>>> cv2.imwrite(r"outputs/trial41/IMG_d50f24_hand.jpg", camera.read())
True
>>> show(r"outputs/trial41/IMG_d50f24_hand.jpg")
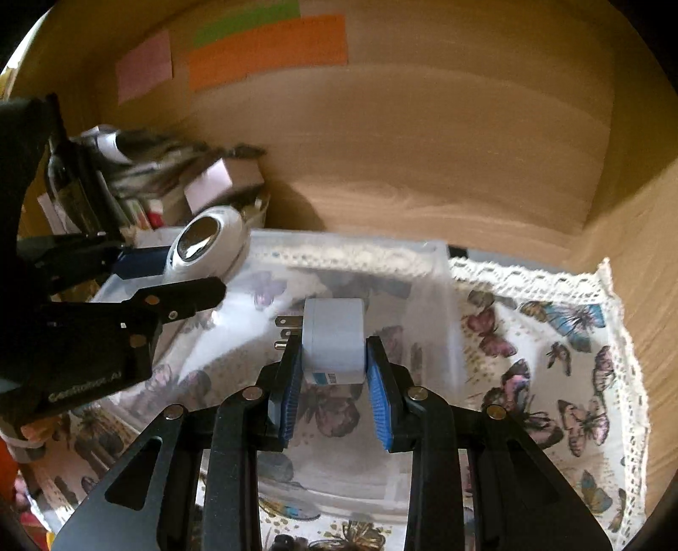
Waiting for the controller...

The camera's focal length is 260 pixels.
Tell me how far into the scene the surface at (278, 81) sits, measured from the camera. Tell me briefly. 22.3 cm, roughly.
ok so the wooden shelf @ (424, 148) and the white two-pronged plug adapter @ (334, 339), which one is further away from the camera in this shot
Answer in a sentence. The more distant is the wooden shelf.
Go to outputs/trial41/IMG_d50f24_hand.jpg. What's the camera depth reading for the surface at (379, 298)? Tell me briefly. Maybe 23.1 cm.
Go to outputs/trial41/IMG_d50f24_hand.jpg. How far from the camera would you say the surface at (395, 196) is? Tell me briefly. 28.8 cm or so.
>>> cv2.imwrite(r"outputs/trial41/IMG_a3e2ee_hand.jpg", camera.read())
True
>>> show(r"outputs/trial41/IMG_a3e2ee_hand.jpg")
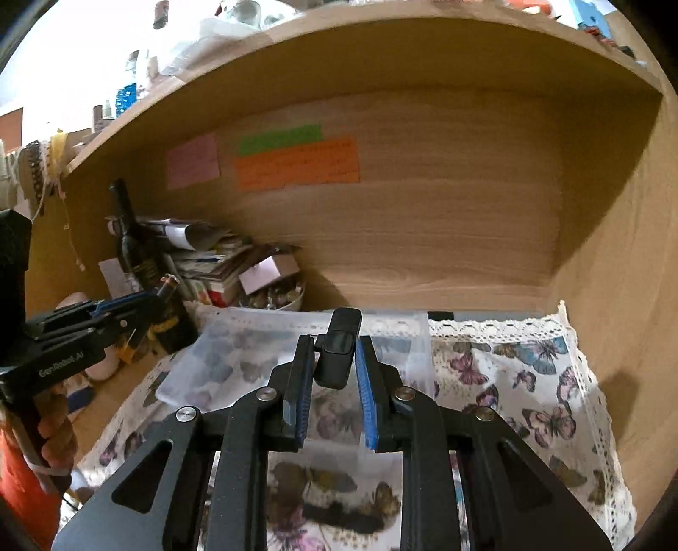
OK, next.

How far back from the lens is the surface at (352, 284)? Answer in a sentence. Its depth is about 43.7 cm.
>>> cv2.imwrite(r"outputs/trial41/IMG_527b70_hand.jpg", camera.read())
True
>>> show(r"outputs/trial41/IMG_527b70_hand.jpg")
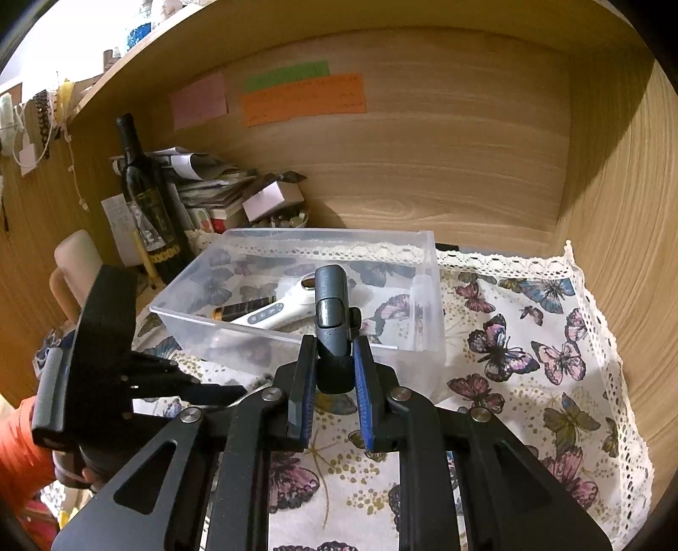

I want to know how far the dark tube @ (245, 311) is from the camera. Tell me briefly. Estimated at 28.5 cm.
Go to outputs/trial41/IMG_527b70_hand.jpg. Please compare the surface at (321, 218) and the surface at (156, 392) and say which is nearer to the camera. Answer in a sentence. The surface at (156, 392) is nearer the lens.
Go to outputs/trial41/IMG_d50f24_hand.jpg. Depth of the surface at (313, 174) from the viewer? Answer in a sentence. The depth is 29.6 cm.
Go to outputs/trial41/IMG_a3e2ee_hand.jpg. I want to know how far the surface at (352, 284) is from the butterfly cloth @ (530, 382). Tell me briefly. Just about 31.2 cm.
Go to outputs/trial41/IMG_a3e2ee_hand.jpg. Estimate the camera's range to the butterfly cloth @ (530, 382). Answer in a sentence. It's about 23.1 cm away.
